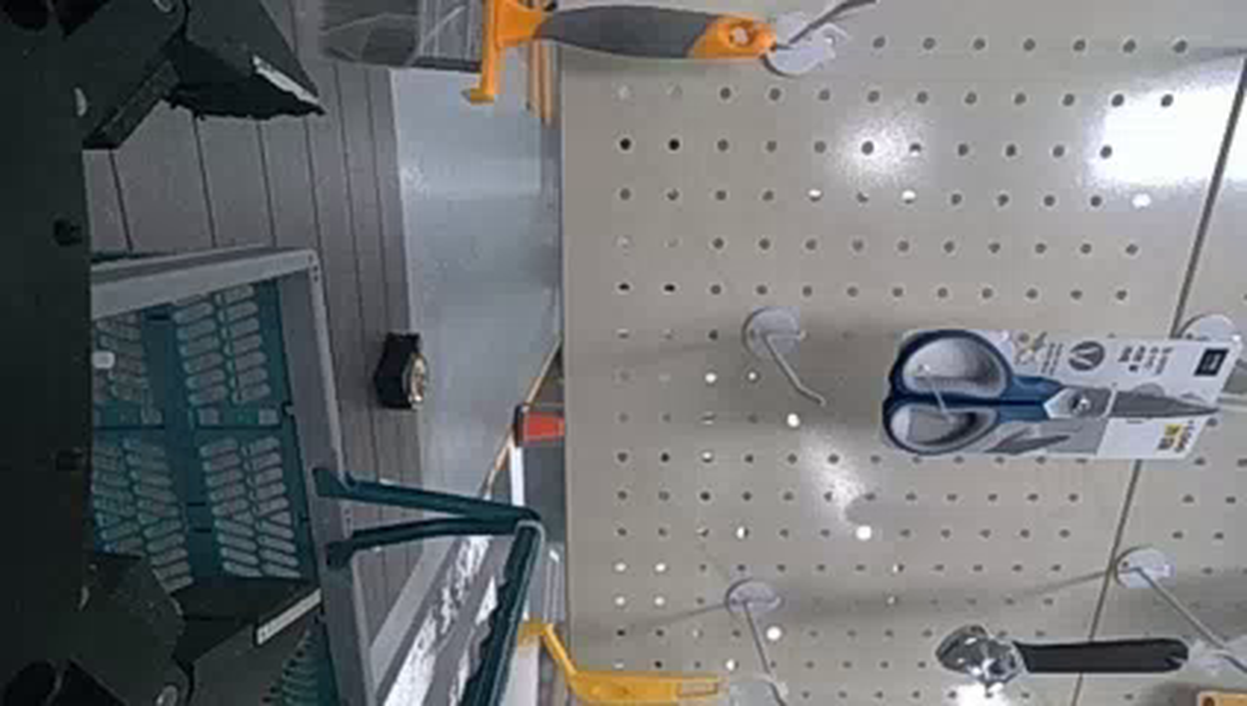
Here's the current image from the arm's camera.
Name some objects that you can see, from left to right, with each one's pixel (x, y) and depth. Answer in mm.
small black object: [401, 375]; 809 mm
orange and gray tool: [651, 33]; 312 mm
metal pegboard hook: [745, 598]; 470 mm
metal pegboard hook: [774, 333]; 410 mm
blue handled scissors: [951, 389]; 332 mm
black handled kitchen tool: [972, 651]; 373 mm
metal pegboard hook: [1145, 569]; 461 mm

